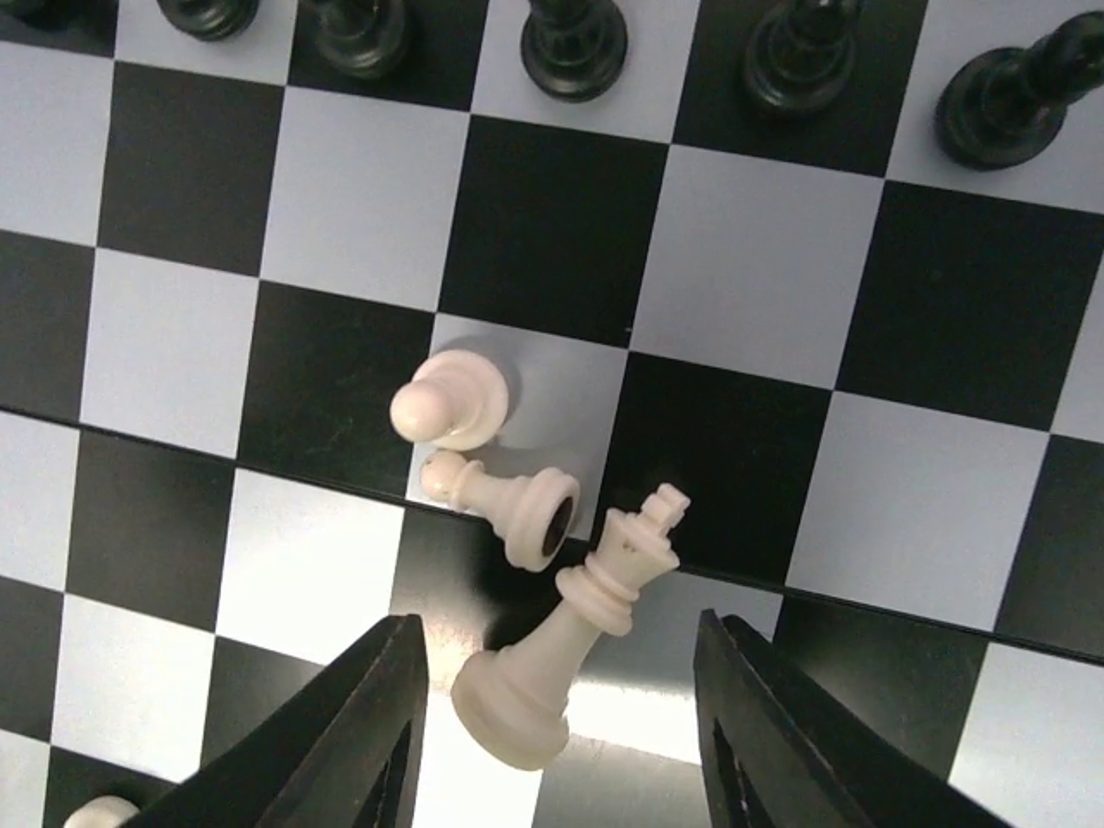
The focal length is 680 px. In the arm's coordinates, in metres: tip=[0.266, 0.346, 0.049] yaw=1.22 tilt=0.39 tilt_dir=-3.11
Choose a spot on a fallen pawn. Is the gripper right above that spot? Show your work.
Fallen pawn: pixel (509, 501)
Spot straight below the gripper: (565, 640)
Offset right in the picture: about -0.008 m
Offset up in the picture: about 0.022 m
Picture right, in the arm's axes = (cos(yaw), sin(yaw)) = (cos(1.22), sin(1.22)) = (0.344, 0.939)
Picture up, in the arm's axes = (-sin(yaw), cos(yaw)) = (-0.939, 0.344)
Move = offset right * picture right + offset up * picture up = -0.008 * (0.344, 0.939) + 0.022 * (-0.939, 0.344) = (-0.023, 0.000) m
Goal = tip + move = (0.266, 0.346) + (-0.023, 0.000) = (0.243, 0.346) m
Length of the move = sqrt((-0.023)^2 + 0.000^2) = 0.023 m
Lined up (within 0.02 m)? 0.023 >= 0.02, so no
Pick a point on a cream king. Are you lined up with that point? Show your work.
Cream king: pixel (561, 664)
Spot straight below the gripper: (565, 640)
Offset right in the picture: about -0.001 m
Offset up in the picture: about -0.004 m
Picture right, in the arm's axes = (cos(yaw), sin(yaw)) = (cos(1.22), sin(1.22)) = (0.344, 0.939)
Picture up, in the arm's axes = (-sin(yaw), cos(yaw)) = (-0.939, 0.344)
Move = offset right * picture right + offset up * picture up = -0.001 * (0.344, 0.939) + (-0.004) * (-0.939, 0.344) = (0.003, -0.002) m
Goal = tip + move = (0.266, 0.346) + (0.003, -0.002) = (0.269, 0.344) m
Length of the move = sqrt(0.003^2 + (-0.002)^2) = 0.004 m
Lined up (within 0.02 m)? 0.004 < 0.02, so yes
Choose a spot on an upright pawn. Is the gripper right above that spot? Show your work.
Upright pawn: pixel (447, 401)
Spot straight below the gripper: (565, 640)
Offset right in the picture: about -0.014 m
Offset up in the picture: about 0.036 m
Picture right, in the arm's axes = (cos(yaw), sin(yaw)) = (cos(1.22), sin(1.22)) = (0.344, 0.939)
Picture up, in the arm's axes = (-sin(yaw), cos(yaw)) = (-0.939, 0.344)
Move = offset right * picture right + offset up * picture up = -0.014 * (0.344, 0.939) + 0.036 * (-0.939, 0.344) = (-0.039, -0.001) m
Goal = tip + move = (0.266, 0.346) + (-0.039, -0.001) = (0.227, 0.345) m
Length of the move = sqrt((-0.039)^2 + (-0.001)^2) = 0.039 m
Lined up (within 0.02 m)? 0.039 >= 0.02, so no
